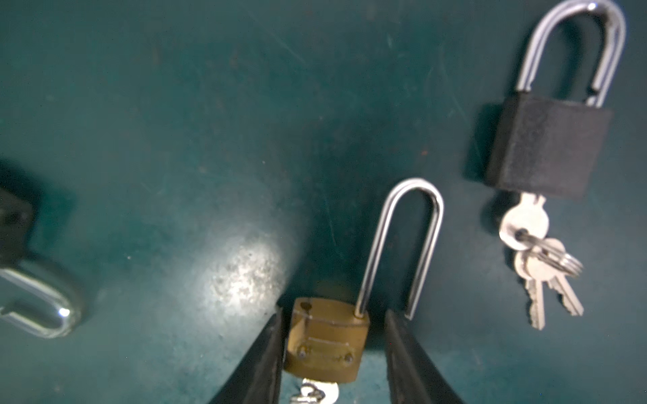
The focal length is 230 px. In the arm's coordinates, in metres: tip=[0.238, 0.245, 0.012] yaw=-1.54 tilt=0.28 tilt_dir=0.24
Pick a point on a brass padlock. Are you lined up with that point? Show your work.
Brass padlock: pixel (325, 344)
Spot straight below the gripper: (333, 324)
Gap right in the image: about -0.002 m
Gap up in the image: about -0.001 m
Image right, in the arm's axes = (cos(yaw), sin(yaw)) = (cos(-1.54), sin(-1.54)) = (0.031, -1.000)
Image up, in the arm's axes = (-sin(yaw), cos(yaw)) = (1.000, 0.031)
Move = gap right * image right + gap up * image up = -0.002 * (0.031, -1.000) + (-0.001) * (1.000, 0.031) = (-0.001, 0.002) m
New position = tip + move = (0.238, 0.245) + (-0.001, 0.002) = (0.237, 0.247) m
Distance to move = sqrt((-0.001)^2 + 0.002^2) = 0.002 m
Lined up (within 0.02 m)? 0.002 < 0.02, so yes
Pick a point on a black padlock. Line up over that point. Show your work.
Black padlock: pixel (546, 146)
Spot straight below the gripper: (333, 324)
Gap right in the image: about 0.068 m
Gap up in the image: about 0.068 m
Image right, in the arm's axes = (cos(yaw), sin(yaw)) = (cos(-1.54), sin(-1.54)) = (0.031, -1.000)
Image up, in the arm's axes = (-sin(yaw), cos(yaw)) = (1.000, 0.031)
Move = gap right * image right + gap up * image up = 0.068 * (0.031, -1.000) + 0.068 * (1.000, 0.031) = (0.070, -0.066) m
New position = tip + move = (0.238, 0.245) + (0.070, -0.066) = (0.308, 0.179) m
Distance to move = sqrt(0.070^2 + (-0.066)^2) = 0.096 m
Already lined up (within 0.02 m)? 0.096 >= 0.02, so no
